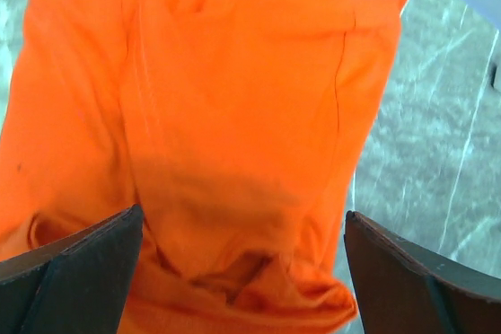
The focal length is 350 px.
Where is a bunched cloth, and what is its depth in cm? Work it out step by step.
Pixel: (239, 182)
Opposite edges: (1, 135), (344, 196)
Span in pixels = sqrt((344 - 1)^2 + (196 - 135)^2) = 348 px
True span ≈ 20.7 cm
Distance from the camera = focal length * true span / span in pixels = 350 * 20.7 / 348 = 20.8 cm
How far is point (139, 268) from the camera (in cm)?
17.7
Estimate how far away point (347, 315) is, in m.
0.233
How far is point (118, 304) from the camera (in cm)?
12.5
